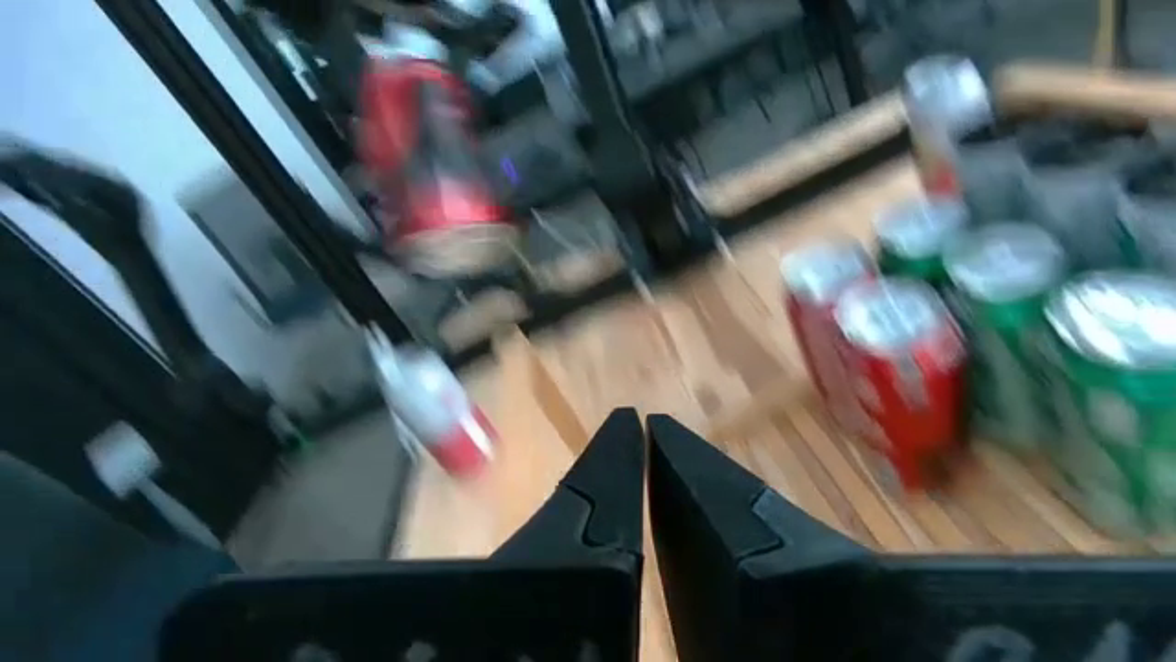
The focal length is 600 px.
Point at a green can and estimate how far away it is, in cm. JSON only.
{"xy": [1002, 258], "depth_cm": 32.0}
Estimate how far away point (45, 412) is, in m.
1.783
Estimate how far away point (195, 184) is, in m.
2.949
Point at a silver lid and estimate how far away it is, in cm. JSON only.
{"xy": [1112, 311], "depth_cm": 26.2}
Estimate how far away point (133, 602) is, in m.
1.278
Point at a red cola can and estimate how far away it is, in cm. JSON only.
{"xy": [831, 265], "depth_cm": 38.3}
